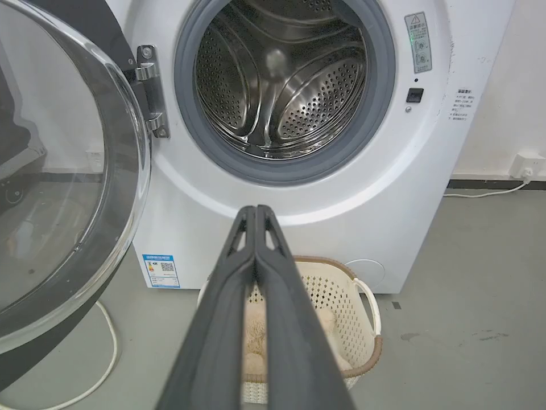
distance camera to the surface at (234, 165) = 51 centimeters.
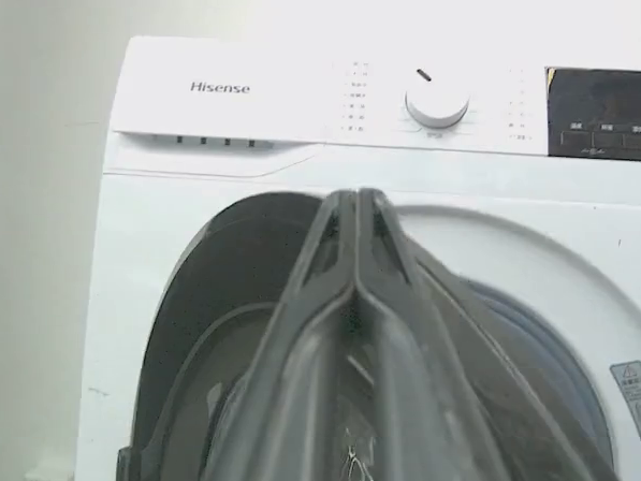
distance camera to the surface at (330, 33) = 96 centimeters.
